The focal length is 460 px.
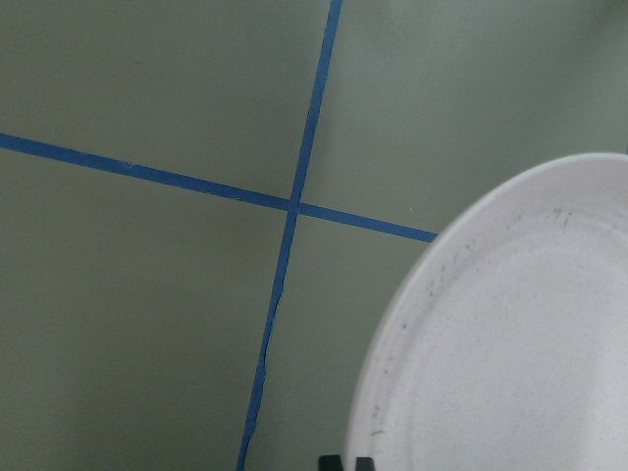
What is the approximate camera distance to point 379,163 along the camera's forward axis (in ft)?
1.38

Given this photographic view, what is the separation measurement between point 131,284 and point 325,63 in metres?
0.24

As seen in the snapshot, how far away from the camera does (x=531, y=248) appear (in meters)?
0.20

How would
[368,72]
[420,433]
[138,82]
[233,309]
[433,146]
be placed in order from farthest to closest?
[433,146] > [368,72] > [233,309] > [138,82] > [420,433]

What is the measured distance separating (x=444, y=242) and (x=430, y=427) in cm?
7.6

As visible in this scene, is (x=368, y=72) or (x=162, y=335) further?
(x=368, y=72)

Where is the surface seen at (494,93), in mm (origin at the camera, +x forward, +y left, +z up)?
(461, -182, 146)

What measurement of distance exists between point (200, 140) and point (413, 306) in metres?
0.25

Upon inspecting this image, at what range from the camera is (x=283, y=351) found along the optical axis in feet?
1.30

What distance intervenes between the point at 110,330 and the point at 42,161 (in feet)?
0.43

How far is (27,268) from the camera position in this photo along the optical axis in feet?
1.06

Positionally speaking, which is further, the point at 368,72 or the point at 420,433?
the point at 368,72

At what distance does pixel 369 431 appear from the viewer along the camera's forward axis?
165 mm

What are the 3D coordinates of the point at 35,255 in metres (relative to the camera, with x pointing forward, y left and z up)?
(0.326, 0.199, -0.012)

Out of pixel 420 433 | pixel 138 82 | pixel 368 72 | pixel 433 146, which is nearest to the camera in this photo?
pixel 420 433

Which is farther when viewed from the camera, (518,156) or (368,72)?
(518,156)

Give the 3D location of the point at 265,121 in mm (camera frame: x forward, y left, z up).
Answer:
(379, 41, 97)

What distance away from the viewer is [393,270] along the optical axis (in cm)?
43.2

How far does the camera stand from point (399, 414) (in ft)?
0.58

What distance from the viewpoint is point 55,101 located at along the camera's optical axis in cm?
32.4

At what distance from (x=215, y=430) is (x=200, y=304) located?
10.7 centimetres

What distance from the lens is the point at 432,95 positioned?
0.43 meters

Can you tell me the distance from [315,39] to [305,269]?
0.20 meters
